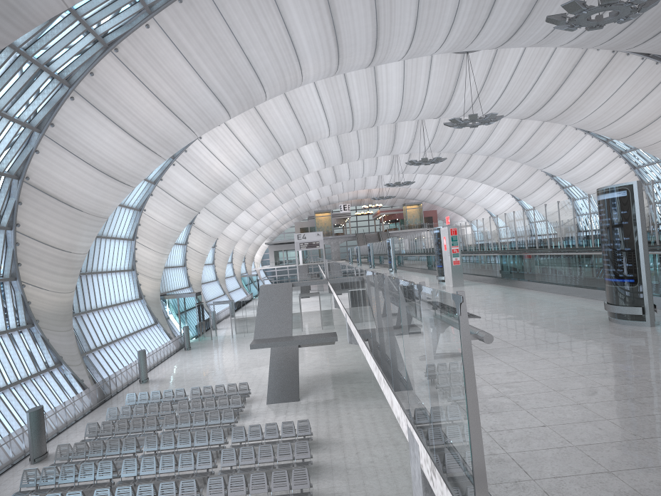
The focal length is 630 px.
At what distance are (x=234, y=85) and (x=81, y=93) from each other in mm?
6932

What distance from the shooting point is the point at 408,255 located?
35446 mm

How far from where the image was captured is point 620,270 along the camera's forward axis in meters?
8.37

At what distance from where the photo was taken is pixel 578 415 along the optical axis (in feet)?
14.5

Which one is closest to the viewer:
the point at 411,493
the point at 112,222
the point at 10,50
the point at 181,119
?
the point at 411,493

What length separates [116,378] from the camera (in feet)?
112

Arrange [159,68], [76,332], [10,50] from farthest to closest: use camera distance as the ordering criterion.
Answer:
[76,332] > [159,68] > [10,50]

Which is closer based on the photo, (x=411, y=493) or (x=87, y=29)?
(x=411, y=493)

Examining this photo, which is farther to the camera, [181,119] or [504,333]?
[181,119]

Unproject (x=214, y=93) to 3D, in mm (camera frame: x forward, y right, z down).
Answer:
(29540, -5426, -7224)

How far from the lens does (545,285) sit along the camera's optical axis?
14376mm

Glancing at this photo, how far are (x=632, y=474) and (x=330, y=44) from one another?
2872cm

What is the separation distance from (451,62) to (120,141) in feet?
81.5

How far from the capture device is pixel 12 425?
24.4 metres

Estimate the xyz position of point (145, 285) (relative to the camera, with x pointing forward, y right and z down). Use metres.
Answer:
(48.69, -14.15, 2.86)

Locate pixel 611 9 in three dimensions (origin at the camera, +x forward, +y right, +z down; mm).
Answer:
(22600, 10162, -8615)

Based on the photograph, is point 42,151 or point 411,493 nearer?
point 411,493

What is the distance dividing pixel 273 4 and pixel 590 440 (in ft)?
83.6

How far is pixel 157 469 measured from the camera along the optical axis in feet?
62.1

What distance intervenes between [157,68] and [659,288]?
22.7m

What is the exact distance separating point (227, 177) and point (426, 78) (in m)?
16.8

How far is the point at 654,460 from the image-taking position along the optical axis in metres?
3.44

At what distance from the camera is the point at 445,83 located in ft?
151
